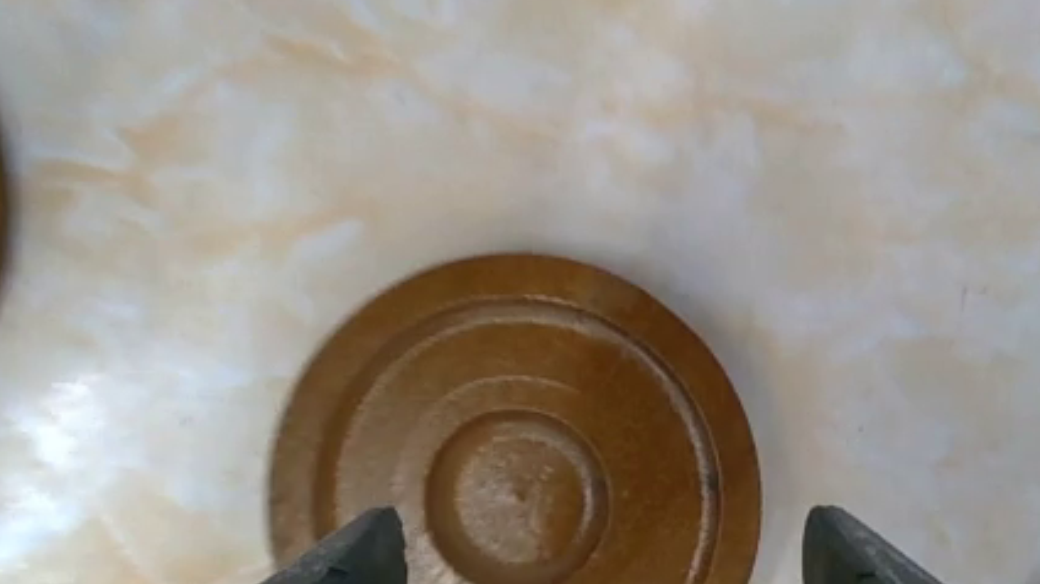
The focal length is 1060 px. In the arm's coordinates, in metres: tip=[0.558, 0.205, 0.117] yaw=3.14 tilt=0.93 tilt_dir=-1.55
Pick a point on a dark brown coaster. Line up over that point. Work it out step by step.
Dark brown coaster: at (518, 408)
Spot straight below the gripper: (619, 494)
Offset right in the picture ~ -0.022 m
Offset up in the picture ~ 0.019 m
Picture right, in the arm's axes = (cos(yaw), sin(yaw)) = (cos(3.14), sin(3.14)) = (-1.000, 0.002)
Picture up, in the arm's axes = (-sin(yaw), cos(yaw)) = (-0.002, -1.000)
Move = offset right * picture right + offset up * picture up = -0.022 * (-1.000, 0.002) + 0.019 * (-0.002, -1.000) = (0.022, -0.019) m
New position = tip + move = (0.558, 0.205) + (0.022, -0.019) = (0.580, 0.186) m
Length of the move = sqrt(0.022**2 + (-0.019)**2) = 0.029 m
Lined up already (within 0.02 m)? 0.029 >= 0.02, so no
